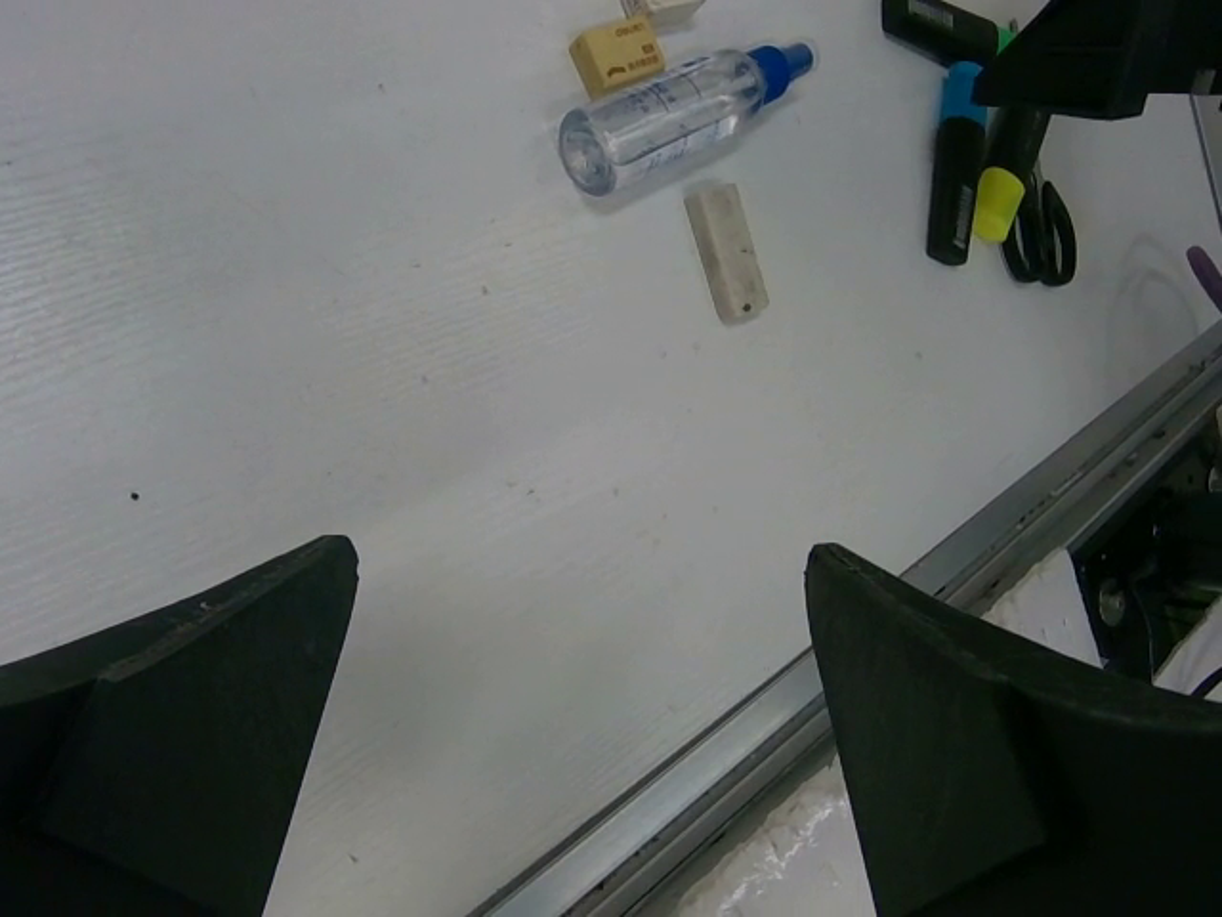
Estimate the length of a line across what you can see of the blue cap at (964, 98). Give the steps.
Actual span ≈ 2.8 cm
Endpoints: (963, 117), (968, 64)
Span in pixels = √((968 - 963)² + (117 - 64)²) = 53 px
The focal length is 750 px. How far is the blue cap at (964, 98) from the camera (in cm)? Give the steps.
Depth = focal length × actual span / span in pixels = 750 × 2.8 / 53 = 39.6 cm
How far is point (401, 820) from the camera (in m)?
0.244
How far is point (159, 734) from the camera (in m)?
0.084
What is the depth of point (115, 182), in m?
0.210
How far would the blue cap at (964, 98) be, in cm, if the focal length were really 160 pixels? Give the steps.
Depth = focal length × actual span / span in pixels = 160 × 2.8 / 53 = 8.5 cm
